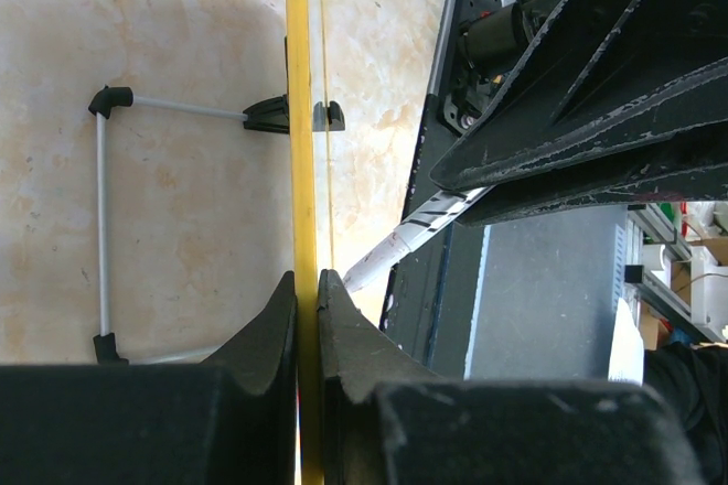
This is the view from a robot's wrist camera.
Before grasping the white marker, should you move the gripper right? Return JSON.
Answer: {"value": true}
What's the along-axis gap between the gripper tips and the white marker? [centimeters] Round it. Return JSON.
Answer: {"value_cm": 2}
